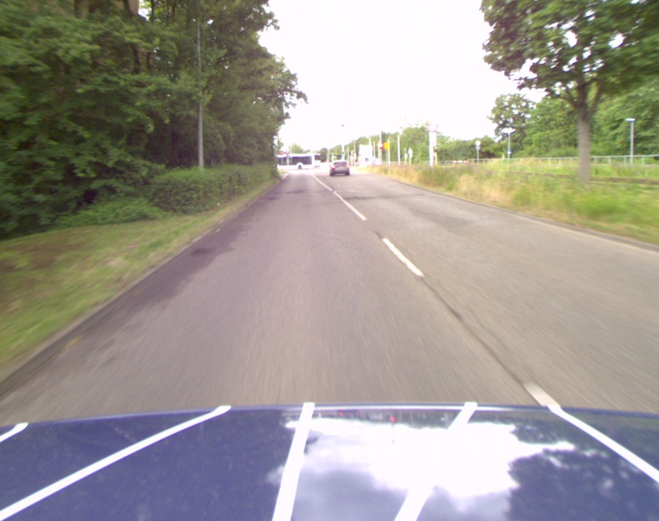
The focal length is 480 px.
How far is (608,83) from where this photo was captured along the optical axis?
11193mm

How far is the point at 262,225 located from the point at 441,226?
4.63m

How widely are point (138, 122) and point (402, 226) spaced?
25.3ft

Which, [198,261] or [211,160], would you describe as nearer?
[198,261]

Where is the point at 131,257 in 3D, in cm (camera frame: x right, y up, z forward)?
(-345, 8, 830)

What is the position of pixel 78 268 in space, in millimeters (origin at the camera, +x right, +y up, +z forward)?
(-3882, -108, 7370)

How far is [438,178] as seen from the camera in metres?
21.6

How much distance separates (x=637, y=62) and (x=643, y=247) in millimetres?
4987

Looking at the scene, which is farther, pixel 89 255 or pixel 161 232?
pixel 161 232

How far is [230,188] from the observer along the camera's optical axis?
18.3 metres

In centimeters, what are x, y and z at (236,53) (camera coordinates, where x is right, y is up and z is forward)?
(-349, 764, 1657)

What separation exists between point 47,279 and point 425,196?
1543 centimetres

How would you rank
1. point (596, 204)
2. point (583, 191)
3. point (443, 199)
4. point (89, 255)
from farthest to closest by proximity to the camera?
1. point (443, 199)
2. point (583, 191)
3. point (596, 204)
4. point (89, 255)

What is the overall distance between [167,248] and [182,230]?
2.34 metres

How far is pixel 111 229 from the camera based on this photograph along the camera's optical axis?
12.3 meters

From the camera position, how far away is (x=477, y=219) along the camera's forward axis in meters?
12.4

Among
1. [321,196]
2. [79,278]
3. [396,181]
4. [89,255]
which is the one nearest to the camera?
[79,278]

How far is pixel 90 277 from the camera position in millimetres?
6963

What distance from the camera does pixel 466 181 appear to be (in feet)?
65.1

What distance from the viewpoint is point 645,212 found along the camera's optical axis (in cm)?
974

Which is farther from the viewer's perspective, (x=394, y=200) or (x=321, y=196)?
(x=321, y=196)

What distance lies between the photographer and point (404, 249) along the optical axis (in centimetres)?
893

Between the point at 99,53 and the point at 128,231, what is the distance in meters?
4.92
